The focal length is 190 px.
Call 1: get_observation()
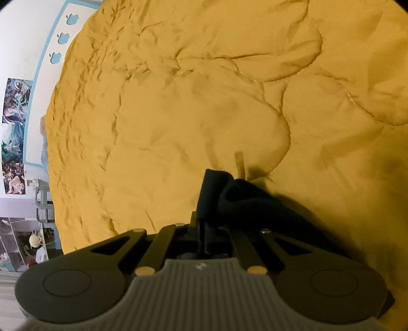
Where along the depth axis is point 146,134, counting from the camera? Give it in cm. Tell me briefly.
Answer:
Somewhere near 29 centimeters.
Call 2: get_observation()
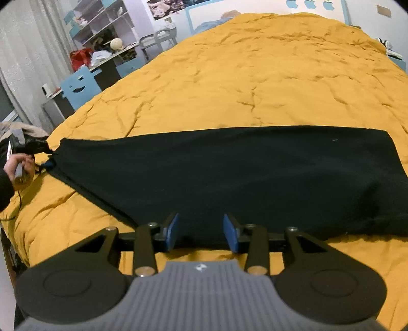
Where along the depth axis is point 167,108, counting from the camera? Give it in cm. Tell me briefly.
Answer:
The depth is 52 centimeters.
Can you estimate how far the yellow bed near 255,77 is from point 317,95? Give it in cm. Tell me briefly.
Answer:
They're about 23 centimeters apart.
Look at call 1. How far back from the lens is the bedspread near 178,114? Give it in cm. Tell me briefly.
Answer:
About 23 centimeters.
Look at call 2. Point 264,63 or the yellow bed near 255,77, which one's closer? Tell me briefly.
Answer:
Should be the yellow bed near 255,77.
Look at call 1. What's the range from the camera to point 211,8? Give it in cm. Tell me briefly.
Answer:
21 centimeters, roughly.
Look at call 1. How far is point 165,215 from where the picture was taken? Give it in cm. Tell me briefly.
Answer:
24 centimeters.
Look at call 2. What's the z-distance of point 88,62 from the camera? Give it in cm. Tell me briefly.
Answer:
198 centimeters or so.
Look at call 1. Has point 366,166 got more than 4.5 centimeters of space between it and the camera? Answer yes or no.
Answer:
Yes.
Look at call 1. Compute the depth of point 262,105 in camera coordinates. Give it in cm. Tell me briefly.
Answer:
Around 16 centimeters.
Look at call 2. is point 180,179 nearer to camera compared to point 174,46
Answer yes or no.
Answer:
Yes.
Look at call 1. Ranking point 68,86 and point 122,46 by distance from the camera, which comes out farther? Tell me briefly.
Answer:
It's point 68,86.
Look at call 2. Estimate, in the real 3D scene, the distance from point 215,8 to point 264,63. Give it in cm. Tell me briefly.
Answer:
Estimated: 140 centimeters.
